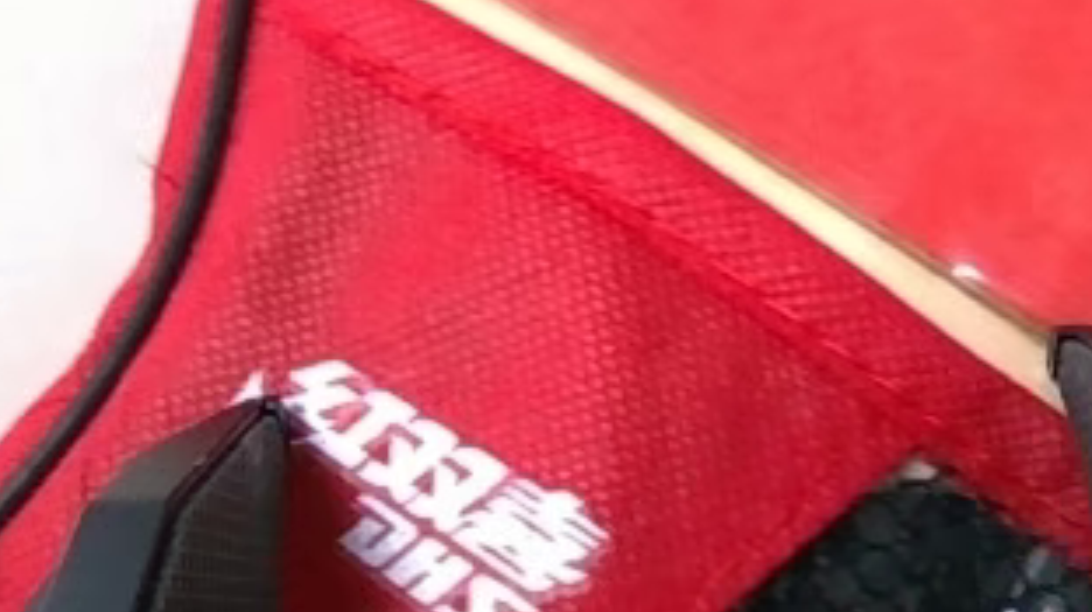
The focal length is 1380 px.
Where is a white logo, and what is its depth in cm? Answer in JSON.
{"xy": [467, 540], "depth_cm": 12.8}
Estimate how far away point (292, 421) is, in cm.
13.2
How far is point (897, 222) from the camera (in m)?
0.14
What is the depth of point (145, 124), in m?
0.16
